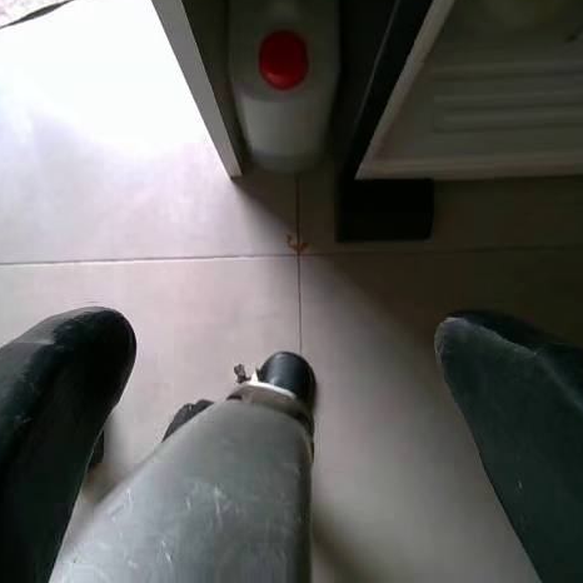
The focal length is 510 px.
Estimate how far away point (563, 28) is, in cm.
50.3
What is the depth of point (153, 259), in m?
0.658
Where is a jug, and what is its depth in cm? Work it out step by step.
Pixel: (284, 76)
Edges: (230, 77), (338, 77)
Apparent span = 338 − 230 = 108 px
Physical span ≈ 9.1 cm
Distance from the camera = focal length × physical span / apparent span = 510 × 9.1 / 108 = 43.0 cm
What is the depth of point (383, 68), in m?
0.337
